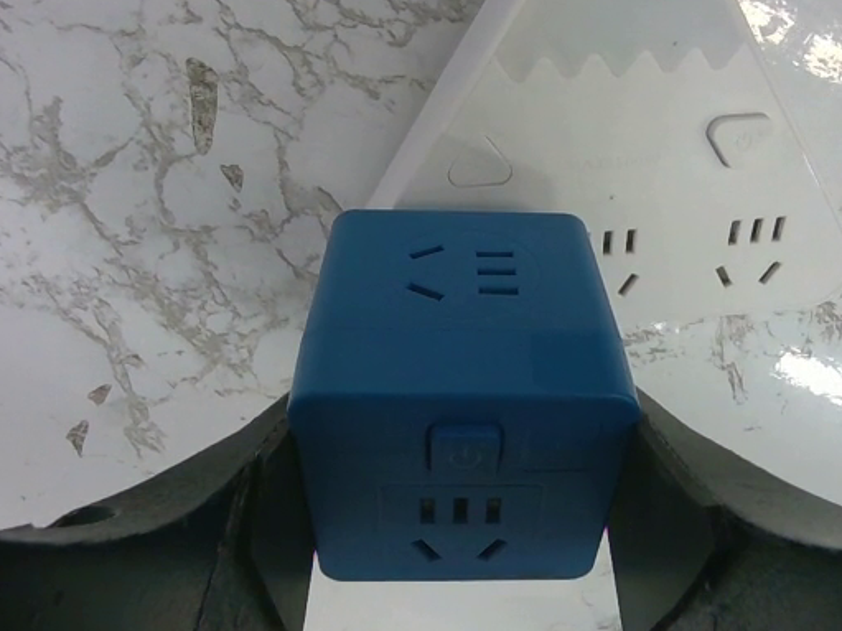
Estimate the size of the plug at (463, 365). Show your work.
True size: about 7.8 cm
Endpoints: (463, 213), (463, 579)
Size in the image = 579 - 213 = 366 px
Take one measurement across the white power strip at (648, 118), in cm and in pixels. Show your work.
True size: about 11.0 cm
Endpoints: (470, 30), (833, 209)
Size in the image = sqrt((833 - 470)^2 + (209 - 30)^2) = 405 px
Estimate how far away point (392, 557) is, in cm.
13.0
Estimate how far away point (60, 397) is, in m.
0.22
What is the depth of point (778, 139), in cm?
16.4
